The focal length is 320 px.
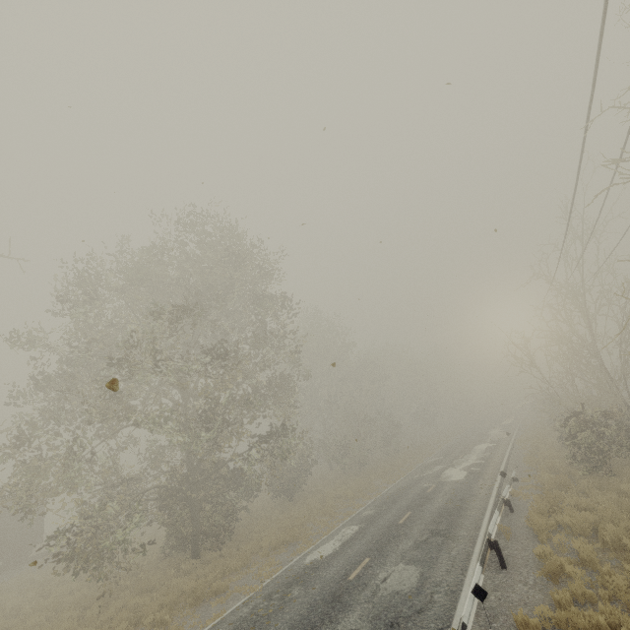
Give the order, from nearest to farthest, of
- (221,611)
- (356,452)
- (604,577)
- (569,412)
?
(604,577), (221,611), (569,412), (356,452)

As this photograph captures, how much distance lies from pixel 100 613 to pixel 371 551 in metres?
11.0

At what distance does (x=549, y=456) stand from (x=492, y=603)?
1595 cm

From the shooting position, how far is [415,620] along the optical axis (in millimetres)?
7691

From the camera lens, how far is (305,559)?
42.7 feet

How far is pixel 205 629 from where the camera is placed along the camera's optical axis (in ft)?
31.5

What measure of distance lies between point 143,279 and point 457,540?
1791cm

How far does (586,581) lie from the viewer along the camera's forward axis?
7.78 metres

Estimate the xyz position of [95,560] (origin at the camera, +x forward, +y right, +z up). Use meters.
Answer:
(12.26, -8.52, -9.56)

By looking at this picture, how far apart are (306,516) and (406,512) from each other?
259 inches

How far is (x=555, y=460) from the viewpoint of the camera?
61.1ft

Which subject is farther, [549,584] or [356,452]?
[356,452]

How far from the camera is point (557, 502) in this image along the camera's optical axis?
12430 millimetres

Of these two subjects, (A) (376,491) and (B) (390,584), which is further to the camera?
(A) (376,491)

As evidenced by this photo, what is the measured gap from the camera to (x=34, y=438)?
46.5ft

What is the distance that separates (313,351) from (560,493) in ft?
82.9

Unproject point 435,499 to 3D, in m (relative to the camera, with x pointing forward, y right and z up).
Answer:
(16.72, 6.40, -9.80)

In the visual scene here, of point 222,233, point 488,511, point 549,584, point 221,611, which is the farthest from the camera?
point 222,233

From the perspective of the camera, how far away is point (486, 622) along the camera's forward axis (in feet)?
24.2

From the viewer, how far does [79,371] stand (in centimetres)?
1595

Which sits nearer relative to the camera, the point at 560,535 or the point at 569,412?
the point at 560,535

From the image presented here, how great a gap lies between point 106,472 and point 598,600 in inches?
705

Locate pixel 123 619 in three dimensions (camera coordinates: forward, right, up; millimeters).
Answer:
(11109, -6752, -10745)
